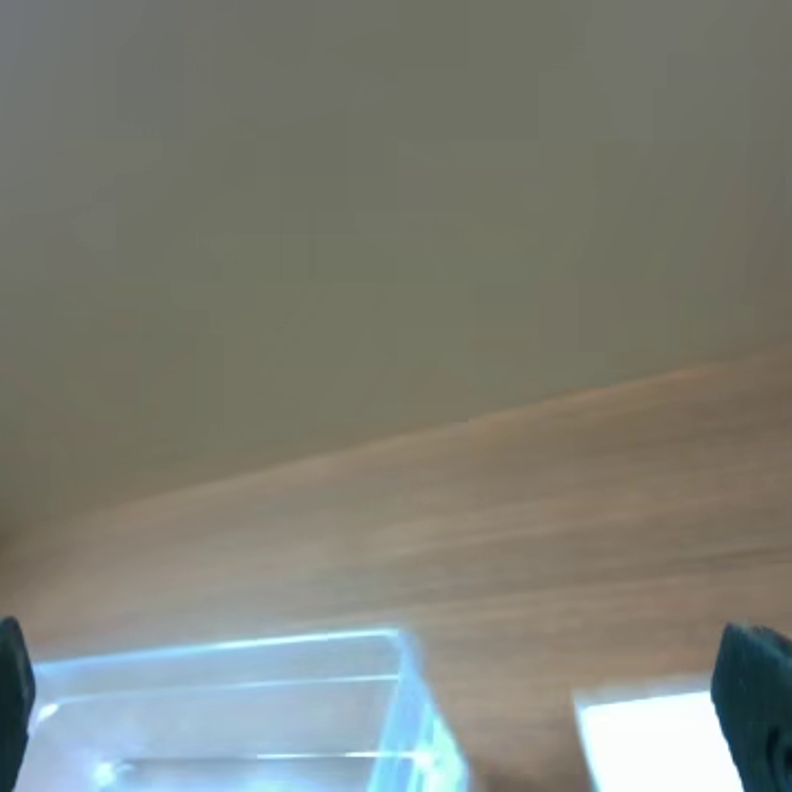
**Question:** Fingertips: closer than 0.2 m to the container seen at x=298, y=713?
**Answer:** No

